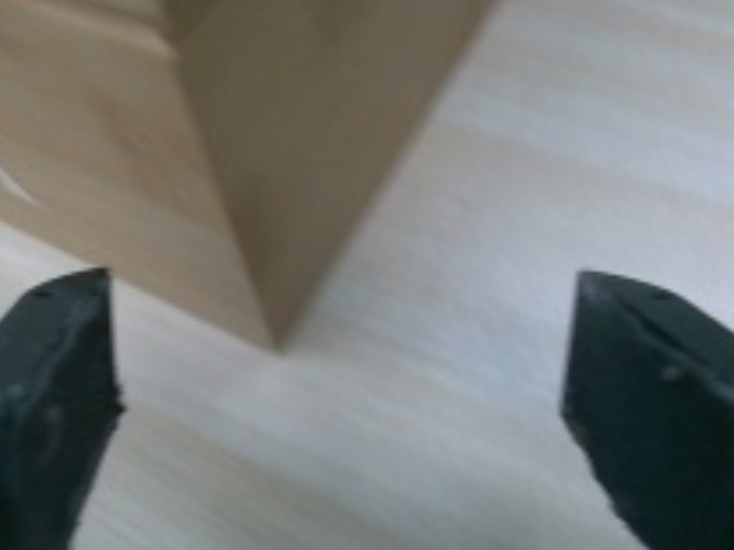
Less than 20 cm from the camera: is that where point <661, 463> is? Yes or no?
Yes
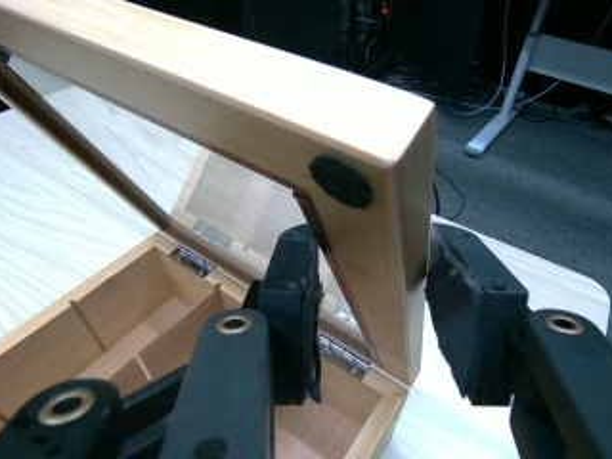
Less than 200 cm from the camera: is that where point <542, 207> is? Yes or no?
Yes
